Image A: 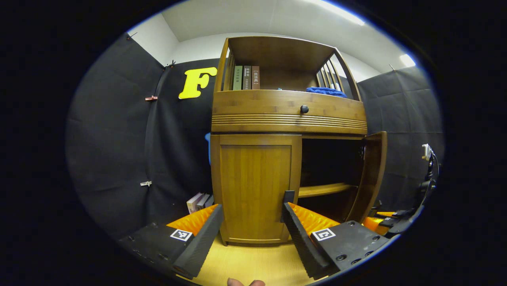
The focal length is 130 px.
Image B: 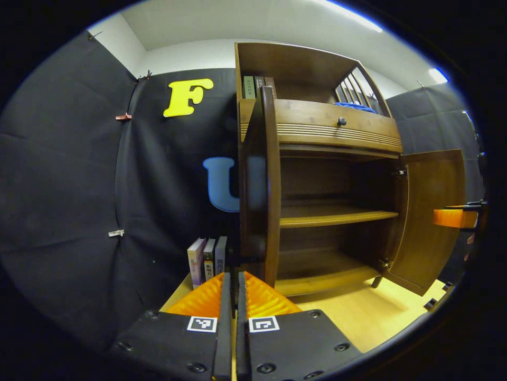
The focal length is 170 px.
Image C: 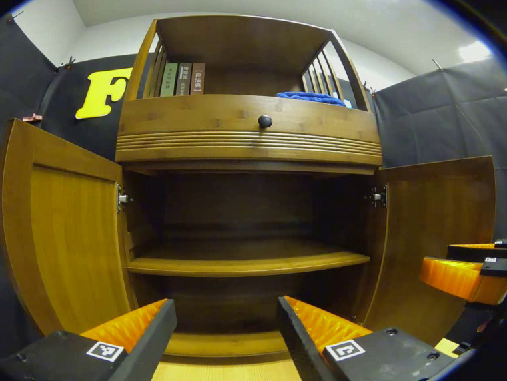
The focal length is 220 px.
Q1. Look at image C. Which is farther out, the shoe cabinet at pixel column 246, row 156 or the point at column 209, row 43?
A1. The point at column 209, row 43

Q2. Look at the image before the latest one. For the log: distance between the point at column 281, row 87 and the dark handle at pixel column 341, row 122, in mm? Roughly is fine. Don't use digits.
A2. Six hundred four millimetres

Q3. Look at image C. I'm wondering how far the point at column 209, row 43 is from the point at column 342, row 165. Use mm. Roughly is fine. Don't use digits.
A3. Six hundred sixty-three millimetres

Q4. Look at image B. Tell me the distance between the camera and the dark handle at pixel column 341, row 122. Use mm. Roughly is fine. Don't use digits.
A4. Three hundred ninety-eight millimetres

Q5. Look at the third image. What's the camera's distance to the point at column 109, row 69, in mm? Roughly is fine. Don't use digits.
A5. Seven hundred twenty millimetres

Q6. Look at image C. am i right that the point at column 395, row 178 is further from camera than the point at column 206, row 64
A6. Nope

